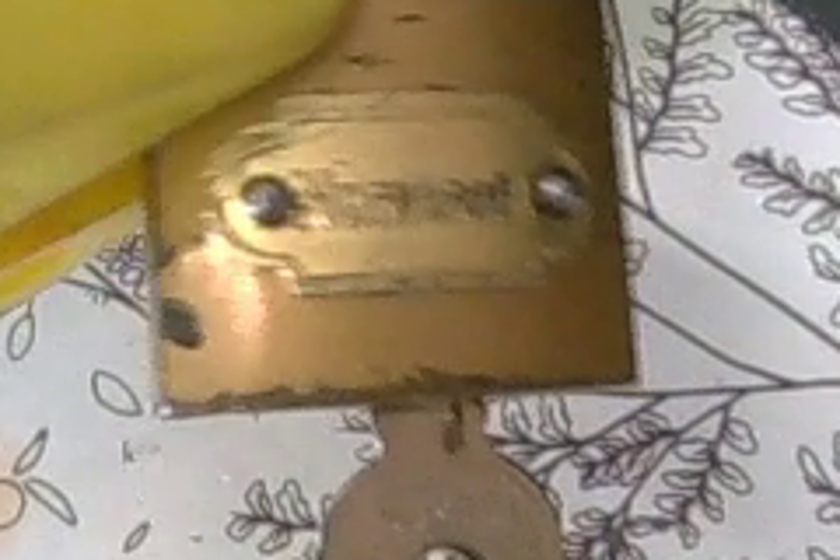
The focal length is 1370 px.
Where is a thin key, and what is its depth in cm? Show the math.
Pixel: (435, 491)
Edges: (323, 539), (561, 539)
Span in pixels = 561 − 323 = 238 px
Actual span ≈ 1.7 cm
Distance from the camera = focal length × actual span / span in pixels = 1370 × 1.7 / 238 = 9.8 cm
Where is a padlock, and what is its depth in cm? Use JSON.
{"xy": [383, 229], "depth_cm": 8.0}
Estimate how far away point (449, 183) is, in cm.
8.1
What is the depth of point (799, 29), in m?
0.140
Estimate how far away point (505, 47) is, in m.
0.083
